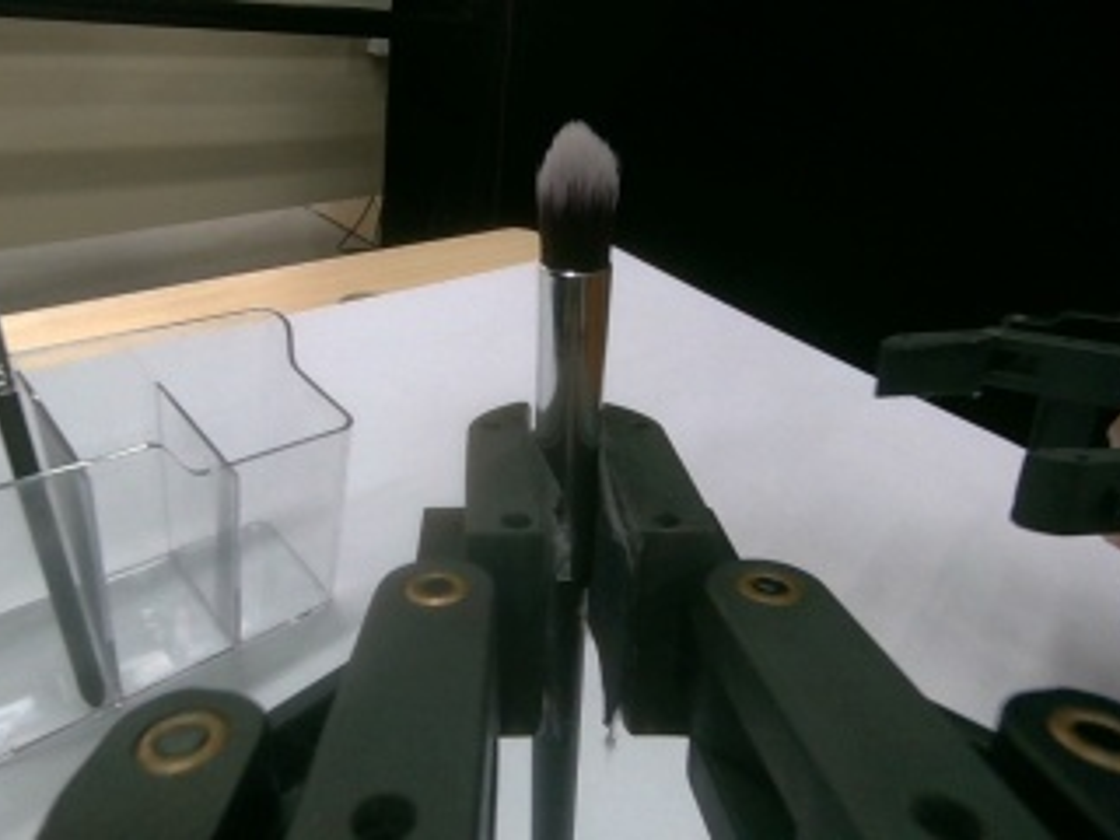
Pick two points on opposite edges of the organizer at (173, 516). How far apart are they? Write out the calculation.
True size ≈ 11.0 cm
Edges: (65, 347), (180, 670)
Size in the image = √((180 − 65)² + (670 − 347)²) = 343 px
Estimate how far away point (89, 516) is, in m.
0.20
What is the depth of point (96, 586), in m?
0.21
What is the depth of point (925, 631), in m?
0.34
